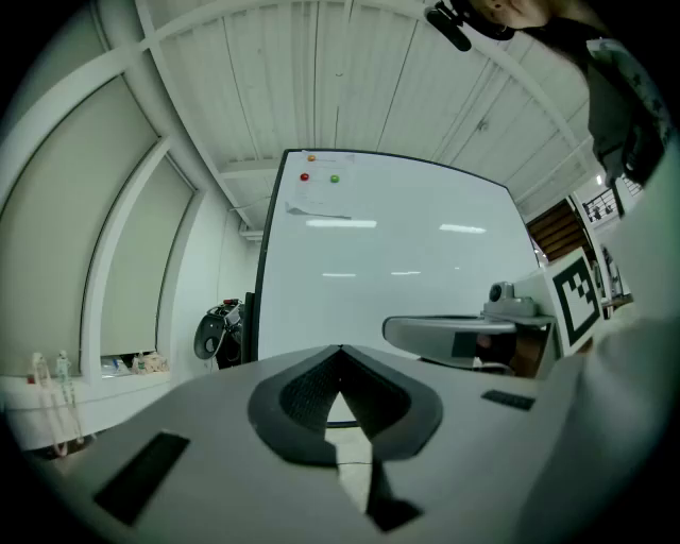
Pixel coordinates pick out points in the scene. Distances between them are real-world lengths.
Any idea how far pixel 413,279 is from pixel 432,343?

Approx. 35.8 centimetres.

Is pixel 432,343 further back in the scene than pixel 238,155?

No.

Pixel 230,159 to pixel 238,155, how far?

Approx. 14.8 centimetres.

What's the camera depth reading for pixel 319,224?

Approx. 45.5 centimetres.

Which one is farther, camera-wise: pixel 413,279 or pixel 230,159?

Pixel 230,159.

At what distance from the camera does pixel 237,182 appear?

Approx. 193.0 centimetres.

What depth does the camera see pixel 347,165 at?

Approx. 54.3 centimetres.

